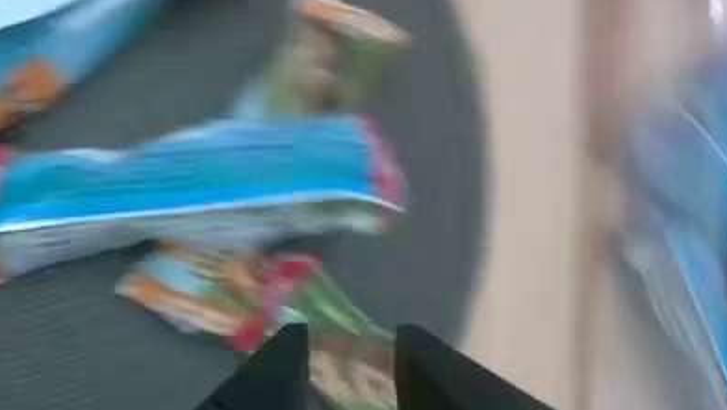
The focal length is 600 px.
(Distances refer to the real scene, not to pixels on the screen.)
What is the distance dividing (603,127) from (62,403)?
25.4cm

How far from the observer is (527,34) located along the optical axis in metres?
0.288

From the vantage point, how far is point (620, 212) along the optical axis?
277mm

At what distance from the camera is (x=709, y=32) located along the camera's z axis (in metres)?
0.341

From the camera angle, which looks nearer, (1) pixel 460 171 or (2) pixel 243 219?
(2) pixel 243 219

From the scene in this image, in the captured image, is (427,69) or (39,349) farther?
(427,69)

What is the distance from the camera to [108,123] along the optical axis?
0.198m

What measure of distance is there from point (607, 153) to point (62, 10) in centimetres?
23.3

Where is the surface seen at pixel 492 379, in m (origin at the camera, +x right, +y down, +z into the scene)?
(0.017, 0.024, 0.084)

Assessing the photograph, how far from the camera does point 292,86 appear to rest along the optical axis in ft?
0.673

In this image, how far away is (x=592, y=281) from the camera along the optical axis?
26.8 centimetres

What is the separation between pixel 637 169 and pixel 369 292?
0.138 m

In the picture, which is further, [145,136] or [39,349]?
[145,136]

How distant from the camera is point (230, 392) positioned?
7.5 centimetres

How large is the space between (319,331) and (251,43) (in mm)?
110

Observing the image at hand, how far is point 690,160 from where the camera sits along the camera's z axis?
25.9cm

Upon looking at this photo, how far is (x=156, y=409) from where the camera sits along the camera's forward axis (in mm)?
182

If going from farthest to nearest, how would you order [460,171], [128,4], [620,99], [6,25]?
[620,99] > [460,171] > [128,4] > [6,25]

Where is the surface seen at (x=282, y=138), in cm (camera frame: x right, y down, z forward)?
(-2.6, -2.1, 19.0)

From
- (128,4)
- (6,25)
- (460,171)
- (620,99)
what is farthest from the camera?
(620,99)

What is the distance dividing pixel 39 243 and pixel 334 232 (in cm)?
10.0

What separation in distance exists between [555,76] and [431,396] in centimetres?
23.5

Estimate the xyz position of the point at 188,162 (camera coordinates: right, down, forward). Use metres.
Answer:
(-0.053, -0.013, 0.179)
